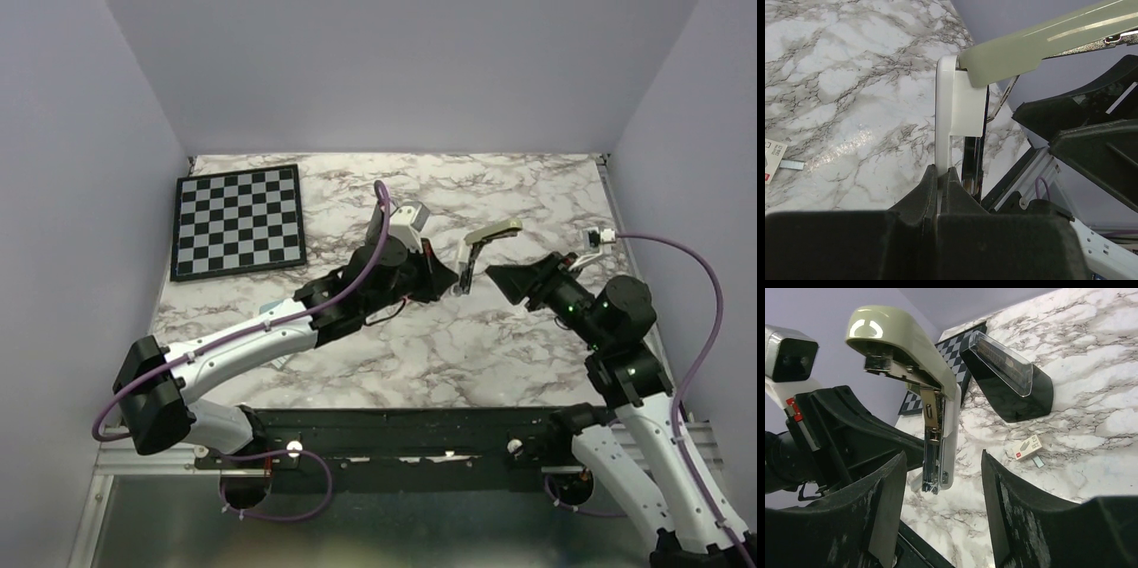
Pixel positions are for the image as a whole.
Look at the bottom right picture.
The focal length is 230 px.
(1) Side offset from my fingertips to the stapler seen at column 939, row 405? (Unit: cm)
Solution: 0.3 left
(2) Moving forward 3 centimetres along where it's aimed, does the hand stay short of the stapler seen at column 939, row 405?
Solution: yes
